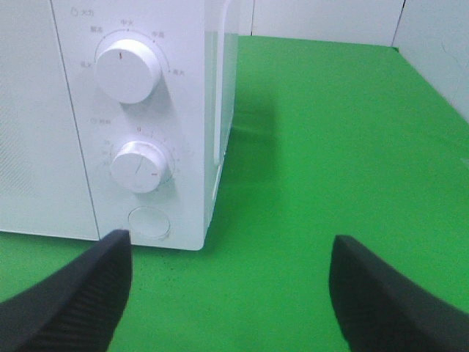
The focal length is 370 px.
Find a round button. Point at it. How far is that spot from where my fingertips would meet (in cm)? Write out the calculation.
Where the fingertips would meet: at (235, 257), depth ~ 12.0 cm
Round button: at (127, 70), depth ~ 22.6 cm
Ahead = object depth - fingertip depth = 22.6 - 12.0 = 10.6 cm
Right of the fingertips ~ -6.6 cm
Down from the fingertips ~ -8.8 cm
Straight-line distance = sqrt(ahead**2 + right**2 + down**2) = sqrt(10.6**2 + (-6.6)**2 + (-8.8)**2) = 15.3 cm
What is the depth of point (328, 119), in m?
0.589
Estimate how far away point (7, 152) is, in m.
0.288
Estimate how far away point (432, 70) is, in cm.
75.7
